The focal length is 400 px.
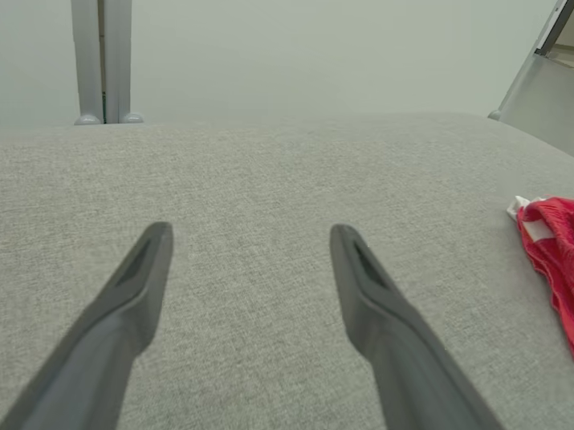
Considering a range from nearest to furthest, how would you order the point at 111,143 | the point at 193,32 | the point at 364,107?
the point at 111,143, the point at 193,32, the point at 364,107

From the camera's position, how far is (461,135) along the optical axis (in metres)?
0.47

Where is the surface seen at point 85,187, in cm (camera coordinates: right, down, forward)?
(-12.1, -1.7, 22.4)

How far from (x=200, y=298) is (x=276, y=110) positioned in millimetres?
612

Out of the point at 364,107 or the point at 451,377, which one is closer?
the point at 451,377

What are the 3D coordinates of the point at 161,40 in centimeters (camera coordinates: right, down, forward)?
(-18.5, -26.0, 55.9)

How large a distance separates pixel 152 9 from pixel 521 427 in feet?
1.94

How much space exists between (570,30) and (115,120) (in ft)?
15.20

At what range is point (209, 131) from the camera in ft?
1.12

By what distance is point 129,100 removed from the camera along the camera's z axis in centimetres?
58.9

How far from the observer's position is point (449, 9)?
2.634 ft

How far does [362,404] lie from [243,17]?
0.60m

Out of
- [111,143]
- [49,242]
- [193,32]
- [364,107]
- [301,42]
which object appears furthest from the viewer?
[364,107]

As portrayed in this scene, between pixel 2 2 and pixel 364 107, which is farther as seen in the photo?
pixel 364 107

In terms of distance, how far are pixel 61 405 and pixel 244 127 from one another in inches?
12.93

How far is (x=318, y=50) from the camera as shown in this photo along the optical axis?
709 mm

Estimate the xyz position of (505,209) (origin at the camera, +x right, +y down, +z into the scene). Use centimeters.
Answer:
(17.0, -0.4, 32.7)

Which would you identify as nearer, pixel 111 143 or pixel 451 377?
pixel 451 377

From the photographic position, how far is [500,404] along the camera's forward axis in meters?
0.18

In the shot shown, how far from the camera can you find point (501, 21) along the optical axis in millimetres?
898

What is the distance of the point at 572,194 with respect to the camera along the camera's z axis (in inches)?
15.60

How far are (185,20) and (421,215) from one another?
466 millimetres

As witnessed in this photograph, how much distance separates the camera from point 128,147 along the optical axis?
0.923ft
